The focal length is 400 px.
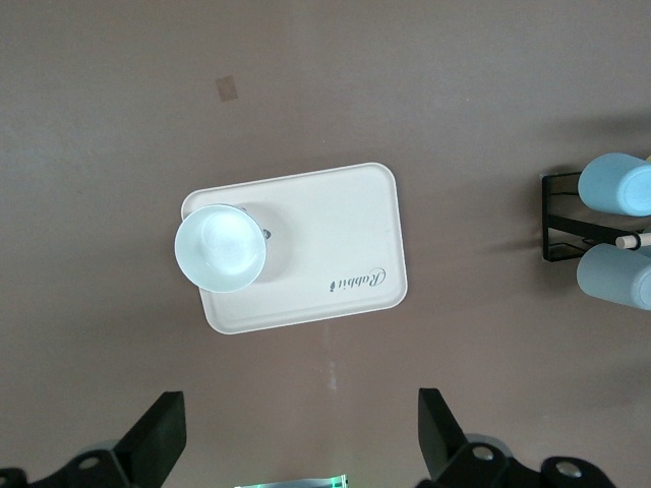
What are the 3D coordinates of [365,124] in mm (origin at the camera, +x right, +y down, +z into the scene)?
(52, -174, 552)

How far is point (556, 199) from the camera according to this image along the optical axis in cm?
58.3

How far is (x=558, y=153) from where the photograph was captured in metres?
0.57

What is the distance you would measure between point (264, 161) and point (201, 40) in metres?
0.18

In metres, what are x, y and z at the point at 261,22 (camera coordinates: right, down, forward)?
(-0.088, -0.298, 0.516)

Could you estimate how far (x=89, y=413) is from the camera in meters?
0.63

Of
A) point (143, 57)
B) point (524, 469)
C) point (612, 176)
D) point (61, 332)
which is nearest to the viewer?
point (524, 469)

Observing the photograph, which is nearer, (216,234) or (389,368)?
(216,234)

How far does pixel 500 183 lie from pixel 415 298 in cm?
21.3

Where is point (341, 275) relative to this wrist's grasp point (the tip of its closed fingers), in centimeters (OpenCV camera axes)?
(2.9, -2.2, 43.0)

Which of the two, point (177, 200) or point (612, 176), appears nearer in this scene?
point (612, 176)

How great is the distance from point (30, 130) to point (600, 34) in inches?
31.24

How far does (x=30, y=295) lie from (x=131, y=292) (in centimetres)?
14.9

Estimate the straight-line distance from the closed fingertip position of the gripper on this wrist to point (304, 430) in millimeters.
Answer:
544

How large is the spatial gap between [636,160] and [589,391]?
42.0 cm

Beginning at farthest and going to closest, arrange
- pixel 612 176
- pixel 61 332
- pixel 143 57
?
pixel 61 332
pixel 143 57
pixel 612 176

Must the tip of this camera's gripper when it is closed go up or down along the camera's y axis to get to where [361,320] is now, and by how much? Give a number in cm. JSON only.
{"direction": "down", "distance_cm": 5.0}

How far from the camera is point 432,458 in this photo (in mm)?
129

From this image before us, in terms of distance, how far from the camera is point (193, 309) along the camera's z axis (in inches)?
23.51

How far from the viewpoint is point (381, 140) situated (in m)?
0.56

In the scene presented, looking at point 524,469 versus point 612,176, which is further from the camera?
point 612,176

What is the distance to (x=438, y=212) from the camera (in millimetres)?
584

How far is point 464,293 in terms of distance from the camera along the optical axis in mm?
614

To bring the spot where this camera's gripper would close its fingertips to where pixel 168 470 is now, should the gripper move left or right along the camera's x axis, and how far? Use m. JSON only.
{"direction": "left", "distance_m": 0.044}

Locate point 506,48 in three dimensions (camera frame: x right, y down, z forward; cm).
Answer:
(24.5, -27.6, 53.9)

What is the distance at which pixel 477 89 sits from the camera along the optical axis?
1.801ft

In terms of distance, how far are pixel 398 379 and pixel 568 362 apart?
285mm
